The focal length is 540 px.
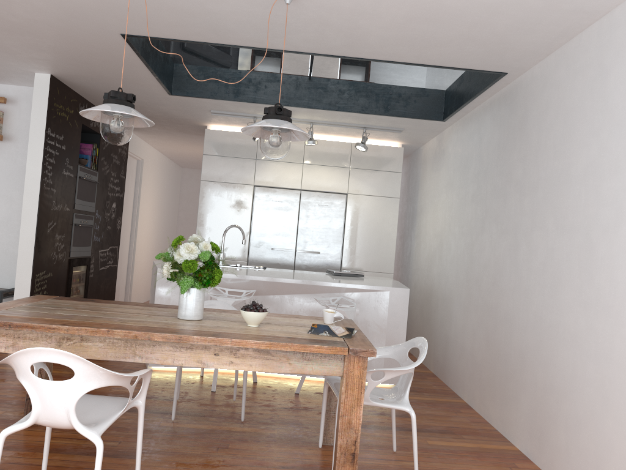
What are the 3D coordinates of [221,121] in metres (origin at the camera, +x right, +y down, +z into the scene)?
(-1.06, -1.31, 6.27)

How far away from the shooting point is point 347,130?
20.2 ft

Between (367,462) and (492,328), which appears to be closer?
(367,462)

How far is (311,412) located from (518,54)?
2773mm

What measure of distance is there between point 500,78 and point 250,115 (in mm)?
2738

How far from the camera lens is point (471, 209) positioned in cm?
469

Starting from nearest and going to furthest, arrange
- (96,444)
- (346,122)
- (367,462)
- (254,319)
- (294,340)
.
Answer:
1. (96,444)
2. (294,340)
3. (254,319)
4. (367,462)
5. (346,122)

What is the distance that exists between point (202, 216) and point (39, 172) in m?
1.97

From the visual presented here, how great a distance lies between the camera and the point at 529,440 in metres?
3.28

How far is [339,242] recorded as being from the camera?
257 inches

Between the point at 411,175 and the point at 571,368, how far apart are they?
4545 mm

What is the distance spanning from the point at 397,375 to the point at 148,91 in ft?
12.4

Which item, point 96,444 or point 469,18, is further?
point 469,18

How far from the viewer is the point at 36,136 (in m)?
4.88

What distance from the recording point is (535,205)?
3480mm

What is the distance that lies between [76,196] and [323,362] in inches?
166

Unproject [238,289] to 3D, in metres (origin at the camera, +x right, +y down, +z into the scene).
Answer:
(-0.64, 0.46, 4.61)

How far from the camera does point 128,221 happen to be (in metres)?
7.96

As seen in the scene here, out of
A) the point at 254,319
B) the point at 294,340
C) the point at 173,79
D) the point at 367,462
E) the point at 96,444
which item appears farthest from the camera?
the point at 173,79

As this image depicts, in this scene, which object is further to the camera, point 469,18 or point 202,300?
point 469,18

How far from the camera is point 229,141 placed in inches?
255

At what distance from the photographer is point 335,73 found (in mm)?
5141

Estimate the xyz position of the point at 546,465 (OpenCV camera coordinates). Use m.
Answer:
(1.32, 1.30, 3.06)
